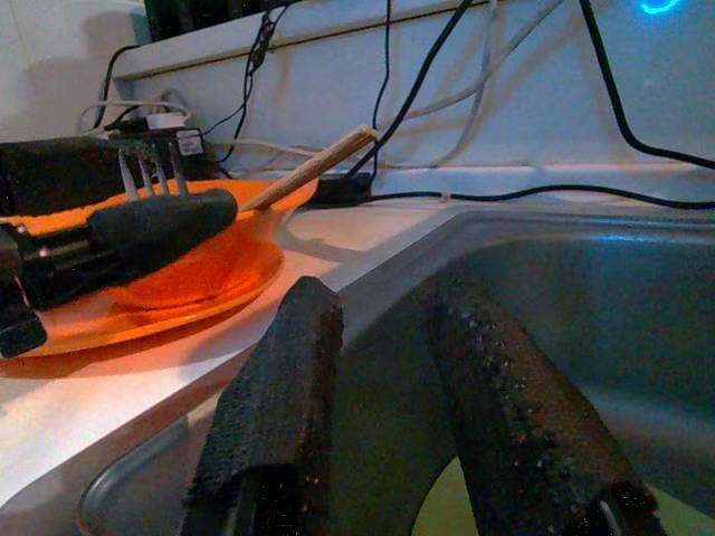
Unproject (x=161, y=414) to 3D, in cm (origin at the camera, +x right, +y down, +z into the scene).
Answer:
(-7.9, 6.1, 18.0)

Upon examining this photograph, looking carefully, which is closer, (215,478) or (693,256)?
(215,478)

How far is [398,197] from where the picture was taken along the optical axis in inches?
20.29

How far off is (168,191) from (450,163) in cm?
36.9

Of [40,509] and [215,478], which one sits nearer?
[215,478]

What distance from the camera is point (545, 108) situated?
1.417ft

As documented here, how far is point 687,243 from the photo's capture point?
34.0cm

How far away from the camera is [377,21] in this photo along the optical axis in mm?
476

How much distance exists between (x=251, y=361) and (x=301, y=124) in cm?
55.8

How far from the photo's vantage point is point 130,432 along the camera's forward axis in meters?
0.17

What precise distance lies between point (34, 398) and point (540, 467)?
22.3cm

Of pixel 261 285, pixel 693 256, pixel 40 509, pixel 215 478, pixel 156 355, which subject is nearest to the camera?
pixel 215 478

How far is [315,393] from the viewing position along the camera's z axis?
66 millimetres

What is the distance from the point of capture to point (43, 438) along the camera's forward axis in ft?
0.57

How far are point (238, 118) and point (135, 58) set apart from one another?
22.5 centimetres

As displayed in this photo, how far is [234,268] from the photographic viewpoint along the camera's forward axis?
26.7 centimetres

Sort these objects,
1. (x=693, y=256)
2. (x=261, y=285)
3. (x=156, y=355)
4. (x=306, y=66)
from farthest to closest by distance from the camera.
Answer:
1. (x=306, y=66)
2. (x=693, y=256)
3. (x=261, y=285)
4. (x=156, y=355)

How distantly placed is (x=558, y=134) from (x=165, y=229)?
395mm

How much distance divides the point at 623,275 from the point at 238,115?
530 millimetres

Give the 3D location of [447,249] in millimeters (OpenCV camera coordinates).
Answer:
(72, -11, 364)

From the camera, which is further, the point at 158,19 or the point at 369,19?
the point at 158,19

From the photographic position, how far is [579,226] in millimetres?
380

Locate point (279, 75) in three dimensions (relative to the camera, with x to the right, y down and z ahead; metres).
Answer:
(-0.101, -0.243, 0.584)
